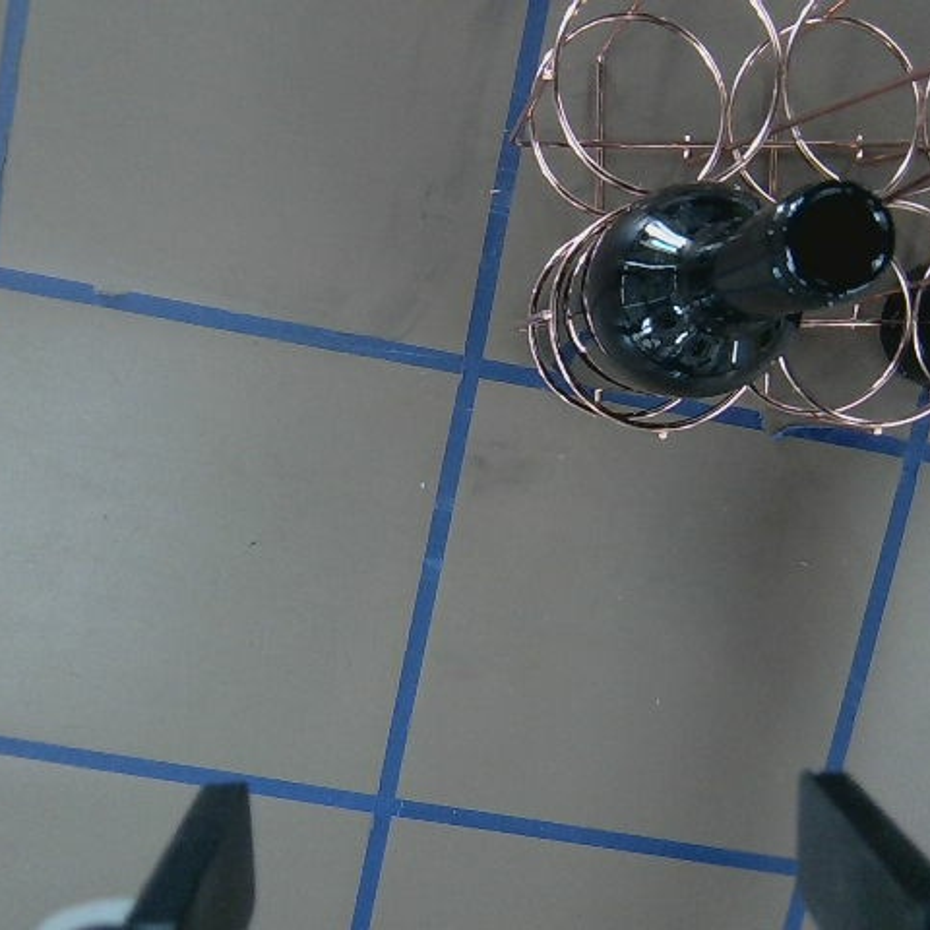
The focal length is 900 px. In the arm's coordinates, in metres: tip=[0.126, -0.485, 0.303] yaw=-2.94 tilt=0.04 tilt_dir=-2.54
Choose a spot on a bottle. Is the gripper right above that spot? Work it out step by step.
Bottle: pixel (704, 276)
Spot straight below the gripper: (454, 533)
Gap right in the picture ≈ 0.066 m
Gap up in the picture ≈ 0.105 m
Picture right, in the arm's axes = (cos(yaw), sin(yaw)) = (cos(-2.94), sin(-2.94)) = (-0.980, -0.200)
Picture up, in the arm's axes = (-sin(yaw), cos(yaw)) = (0.200, -0.980)
Move = gap right × picture right + gap up × picture up = 0.066 × (-0.980, -0.200) + 0.105 × (0.200, -0.980) = (-0.044, -0.116) m
New position = tip + move = (0.126, -0.485) + (-0.044, -0.116) = (0.082, -0.601) m
Distance to move = √((-0.044)² + (-0.116)²) = 0.124 m
Lined up (within 0.02 m)? 0.124 ≥ 0.02, so no
